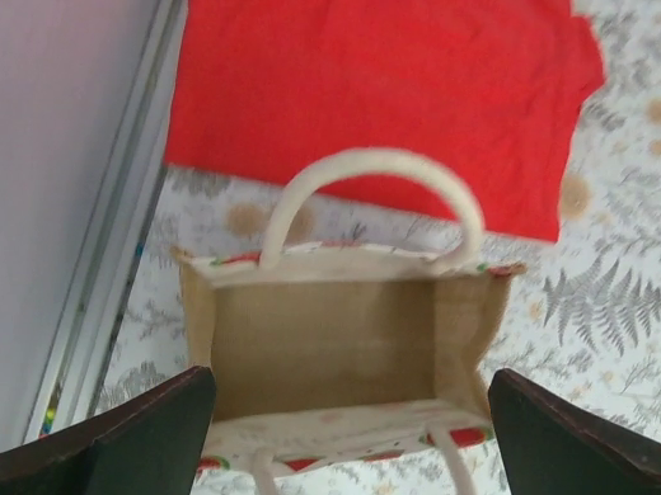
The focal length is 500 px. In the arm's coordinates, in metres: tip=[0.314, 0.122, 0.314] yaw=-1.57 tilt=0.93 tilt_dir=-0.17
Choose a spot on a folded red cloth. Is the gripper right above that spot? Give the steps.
Folded red cloth: at (384, 86)
Spot straight below the gripper: (282, 341)
Error right in the image ≈ 0.087 m
Error up in the image ≈ 0.228 m
Image right, in the arm's axes = (cos(yaw), sin(yaw)) = (cos(-1.57), sin(-1.57)) = (0.001, -1.000)
Image up, in the arm's axes = (-sin(yaw), cos(yaw)) = (1.000, 0.001)
Move = error right * image right + error up * image up = 0.087 * (0.001, -1.000) + 0.228 * (1.000, 0.001) = (0.228, -0.087) m
Goal = tip + move = (0.314, 0.122) + (0.228, -0.087) = (0.542, 0.035) m
Length of the move = sqrt(0.228^2 + (-0.087)^2) = 0.244 m
Lined up (within 0.02 m)? 0.244 >= 0.02, so no
